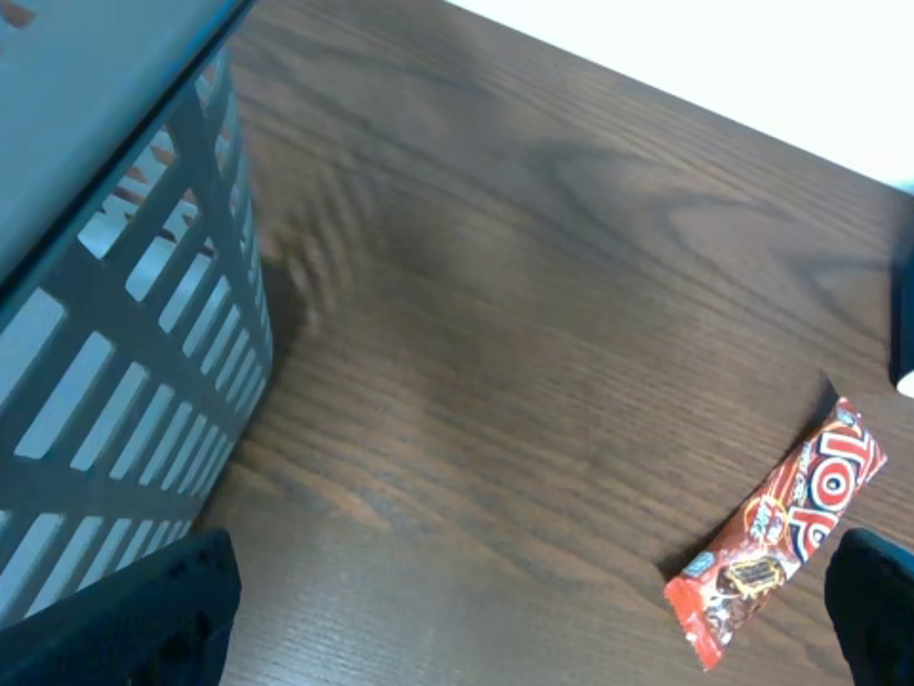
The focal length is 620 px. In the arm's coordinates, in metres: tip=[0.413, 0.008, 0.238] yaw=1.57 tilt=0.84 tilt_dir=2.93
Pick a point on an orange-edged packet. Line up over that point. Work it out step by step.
Orange-edged packet: at (775, 532)
Spot straight below the gripper: (419, 572)
Gap right in the image ≈ 0.195 m
Gap up in the image ≈ 0.023 m
Image right, in the arm's axes = (cos(yaw), sin(yaw)) = (cos(1.57), sin(1.57)) = (0.001, 1.000)
Image up, in the arm's axes = (-sin(yaw), cos(yaw)) = (-1.000, 0.001)
Move = gap right × image right + gap up × image up = 0.195 × (0.001, 1.000) + 0.023 × (-1.000, 0.001) = (-0.023, 0.195) m
Target = tip + move = (0.413, 0.008) + (-0.023, 0.195) = (0.390, 0.203) m
Length of the move = √((-0.023)² + 0.195²) = 0.196 m
Lined up before the move (within 0.02 m)? 0.196 ≥ 0.02, so no
